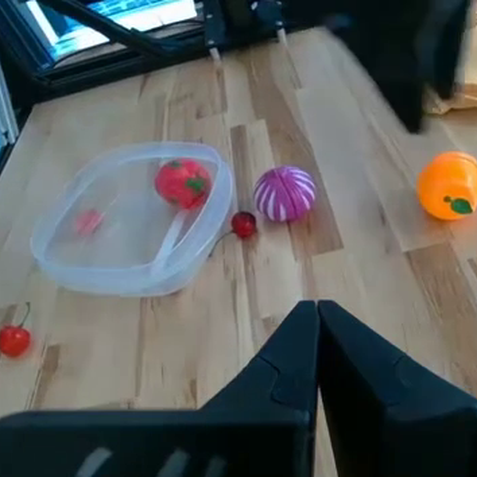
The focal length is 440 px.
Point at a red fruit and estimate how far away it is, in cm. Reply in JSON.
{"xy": [182, 181], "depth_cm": 42.4}
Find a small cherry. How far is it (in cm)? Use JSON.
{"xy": [15, 337], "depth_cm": 36.3}
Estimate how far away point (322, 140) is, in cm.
48.3
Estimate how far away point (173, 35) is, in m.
0.723
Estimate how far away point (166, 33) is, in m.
0.740
